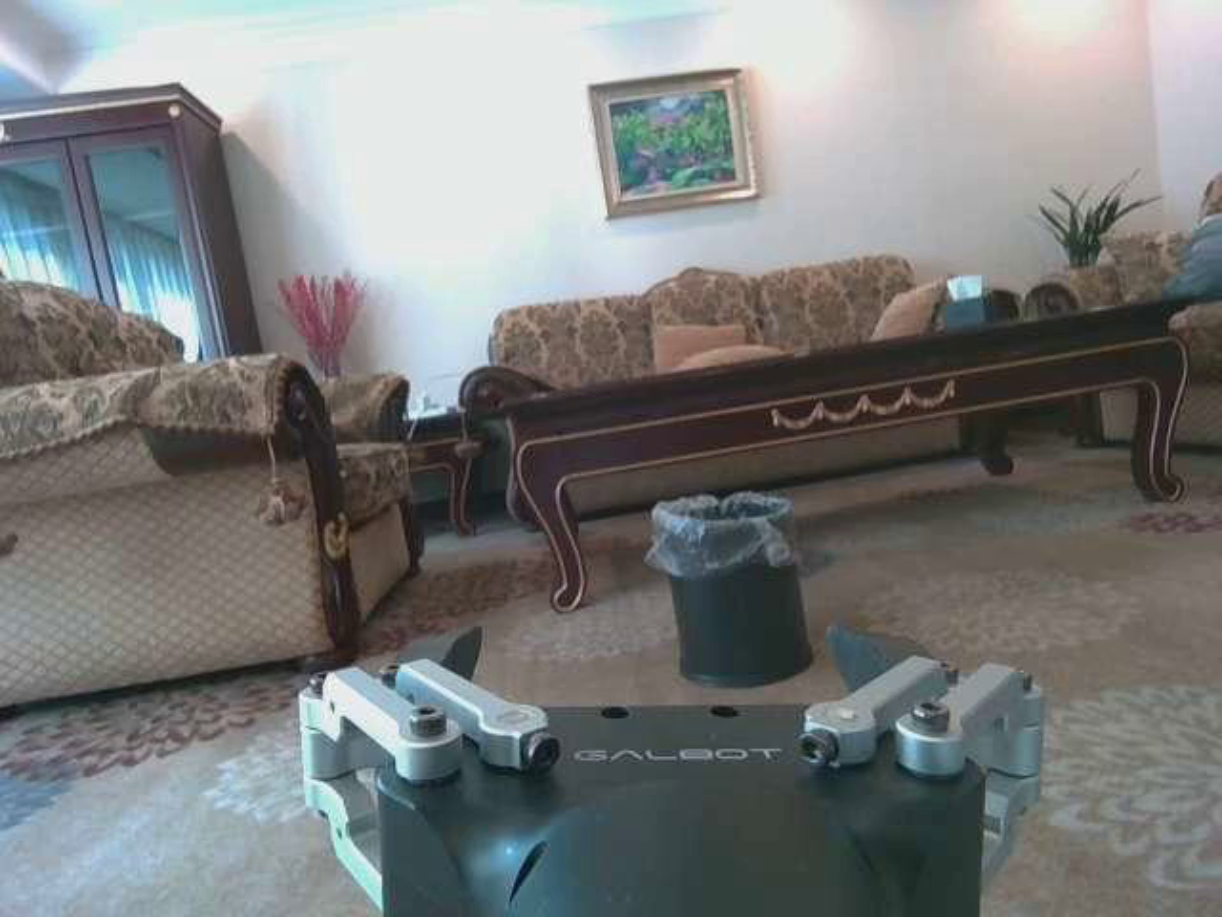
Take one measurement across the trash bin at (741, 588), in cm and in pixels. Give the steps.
Actual size ≈ 20.3 cm
Edge pixels: (672, 597), (799, 581)
Size in the image = √((799 - 672)² + (597 - 581)²) = 128 px
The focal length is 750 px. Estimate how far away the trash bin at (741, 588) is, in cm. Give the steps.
Depth = focal length · actual size / size in the image = 750 · 20.3 / 128 = 118.9 cm
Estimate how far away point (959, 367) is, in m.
1.79
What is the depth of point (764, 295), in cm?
359.0
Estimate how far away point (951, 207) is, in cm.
389.1
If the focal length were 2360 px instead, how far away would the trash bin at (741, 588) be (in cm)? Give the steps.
Depth = focal length · actual size / size in the image = 2360 · 20.3 / 128 = 374.3 cm
